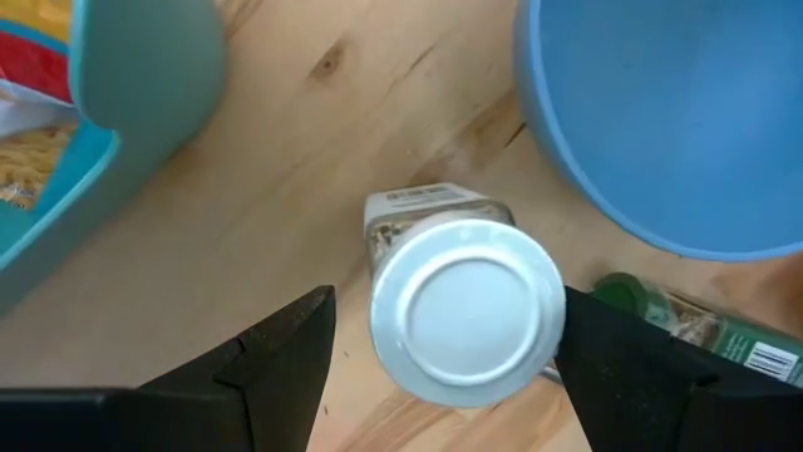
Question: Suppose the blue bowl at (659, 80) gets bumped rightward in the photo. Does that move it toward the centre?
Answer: No.

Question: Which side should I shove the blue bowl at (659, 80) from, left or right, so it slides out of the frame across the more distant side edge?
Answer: Right.

